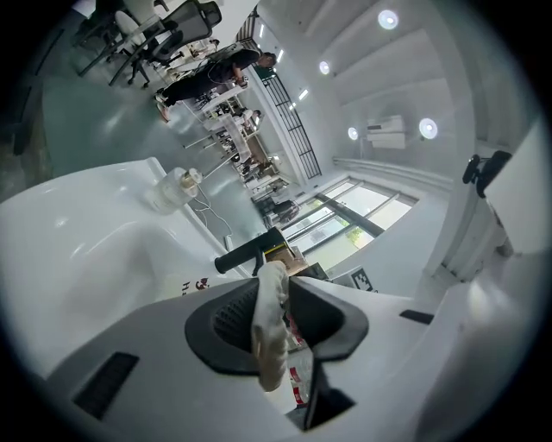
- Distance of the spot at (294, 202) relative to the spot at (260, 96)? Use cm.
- 445.3cm
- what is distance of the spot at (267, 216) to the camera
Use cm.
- 525.5cm
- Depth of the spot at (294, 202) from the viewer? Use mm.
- 4809mm
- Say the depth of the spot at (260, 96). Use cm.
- 399.8cm
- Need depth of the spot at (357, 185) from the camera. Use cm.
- 450.3cm
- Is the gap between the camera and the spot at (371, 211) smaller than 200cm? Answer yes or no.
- No
